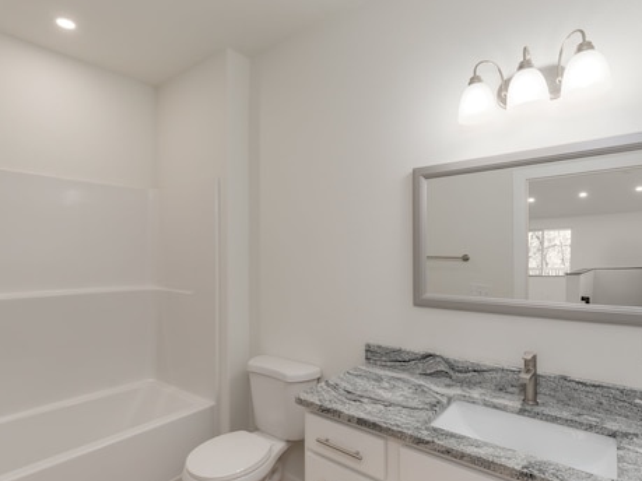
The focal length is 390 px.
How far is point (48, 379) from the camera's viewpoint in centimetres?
230

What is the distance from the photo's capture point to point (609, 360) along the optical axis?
4.52 feet

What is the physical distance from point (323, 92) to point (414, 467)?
5.94 feet

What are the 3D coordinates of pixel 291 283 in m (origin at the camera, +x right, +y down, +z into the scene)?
(-0.18, 0.25, 2.27)

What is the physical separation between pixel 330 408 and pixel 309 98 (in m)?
1.63

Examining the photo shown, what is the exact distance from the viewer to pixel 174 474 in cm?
215

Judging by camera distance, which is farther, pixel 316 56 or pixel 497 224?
pixel 316 56

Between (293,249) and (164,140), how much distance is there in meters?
1.43

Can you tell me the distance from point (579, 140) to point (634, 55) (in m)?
0.30

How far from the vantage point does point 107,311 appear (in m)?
2.60

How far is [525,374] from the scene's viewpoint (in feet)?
4.72

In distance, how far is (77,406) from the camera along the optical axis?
2370mm

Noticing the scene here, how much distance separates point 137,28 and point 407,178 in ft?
5.71

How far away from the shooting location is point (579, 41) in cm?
146

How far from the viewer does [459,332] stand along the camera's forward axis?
169cm

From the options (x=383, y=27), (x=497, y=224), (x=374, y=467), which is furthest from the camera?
(x=383, y=27)

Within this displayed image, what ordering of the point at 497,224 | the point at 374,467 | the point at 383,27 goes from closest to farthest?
the point at 374,467 → the point at 497,224 → the point at 383,27

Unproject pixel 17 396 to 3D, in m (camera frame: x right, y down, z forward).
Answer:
(-1.79, 0.92, 2.17)

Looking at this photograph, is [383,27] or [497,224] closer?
[497,224]

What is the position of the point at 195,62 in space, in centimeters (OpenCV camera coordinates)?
(-84, -118, 258)

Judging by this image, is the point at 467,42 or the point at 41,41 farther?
the point at 41,41

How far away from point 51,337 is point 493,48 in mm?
2843

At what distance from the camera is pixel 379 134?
1929 mm
